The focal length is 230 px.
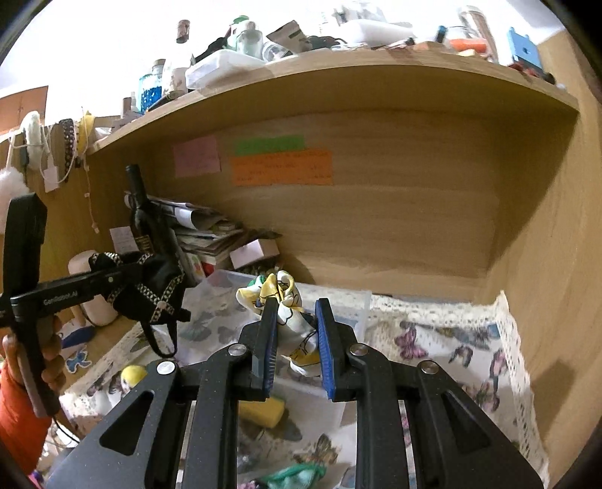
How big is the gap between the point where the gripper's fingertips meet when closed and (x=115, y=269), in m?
0.174

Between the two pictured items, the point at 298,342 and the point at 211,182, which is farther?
the point at 211,182

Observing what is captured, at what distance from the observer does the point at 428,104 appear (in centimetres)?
23.5

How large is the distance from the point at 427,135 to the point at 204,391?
410mm

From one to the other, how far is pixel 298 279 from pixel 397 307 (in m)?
0.221

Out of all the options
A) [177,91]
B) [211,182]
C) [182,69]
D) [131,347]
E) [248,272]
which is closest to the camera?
[177,91]

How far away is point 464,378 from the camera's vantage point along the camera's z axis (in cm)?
19.8

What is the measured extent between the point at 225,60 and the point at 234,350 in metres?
0.213

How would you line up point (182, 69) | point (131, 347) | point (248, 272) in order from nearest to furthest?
point (182, 69) < point (131, 347) < point (248, 272)

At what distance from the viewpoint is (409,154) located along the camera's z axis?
32.4 centimetres

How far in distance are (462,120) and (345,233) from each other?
0.300 meters

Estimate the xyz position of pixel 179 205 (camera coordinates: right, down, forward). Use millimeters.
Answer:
(-208, -79, 376)

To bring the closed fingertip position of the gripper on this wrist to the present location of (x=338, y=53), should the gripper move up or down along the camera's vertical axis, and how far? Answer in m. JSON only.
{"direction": "up", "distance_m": 0.193}

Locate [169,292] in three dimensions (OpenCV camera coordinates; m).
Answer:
(-0.120, 0.041, 0.195)

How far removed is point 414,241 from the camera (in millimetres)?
379

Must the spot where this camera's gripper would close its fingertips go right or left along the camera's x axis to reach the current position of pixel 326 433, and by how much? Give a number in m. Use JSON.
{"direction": "right", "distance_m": 0.032}

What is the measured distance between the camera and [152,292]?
18.8 centimetres

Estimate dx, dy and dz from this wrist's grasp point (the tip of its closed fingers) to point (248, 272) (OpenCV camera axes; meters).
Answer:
(-0.091, 0.007, 0.309)

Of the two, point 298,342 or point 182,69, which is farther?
point 182,69

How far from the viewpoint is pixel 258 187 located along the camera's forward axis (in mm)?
447

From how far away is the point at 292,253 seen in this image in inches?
18.91

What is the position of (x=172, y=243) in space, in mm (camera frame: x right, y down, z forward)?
(-234, -11, 400)

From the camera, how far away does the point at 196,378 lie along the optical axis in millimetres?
66

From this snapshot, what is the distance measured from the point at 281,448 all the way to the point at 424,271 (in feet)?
1.232

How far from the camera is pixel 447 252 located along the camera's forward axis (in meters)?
0.360

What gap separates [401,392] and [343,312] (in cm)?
31.0

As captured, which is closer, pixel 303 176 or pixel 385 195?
pixel 385 195
